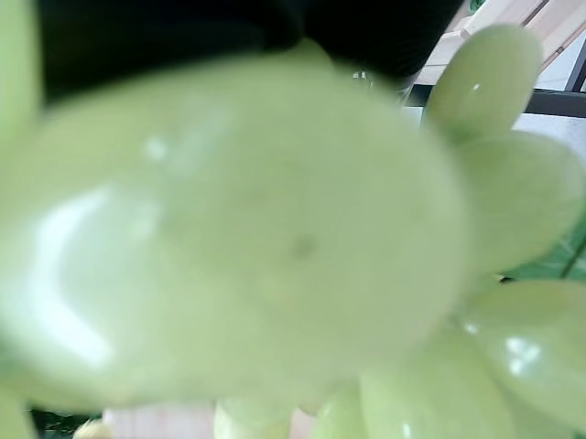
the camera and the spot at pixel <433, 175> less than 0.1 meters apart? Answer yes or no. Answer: Yes
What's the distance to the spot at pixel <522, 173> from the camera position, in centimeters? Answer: About 7.5 centimeters
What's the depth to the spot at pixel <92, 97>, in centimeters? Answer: About 6.7 centimeters
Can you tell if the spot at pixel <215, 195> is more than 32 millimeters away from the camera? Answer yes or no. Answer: Yes
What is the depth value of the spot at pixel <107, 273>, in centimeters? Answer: About 7.0 centimeters
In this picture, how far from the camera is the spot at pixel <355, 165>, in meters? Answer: About 0.071 meters
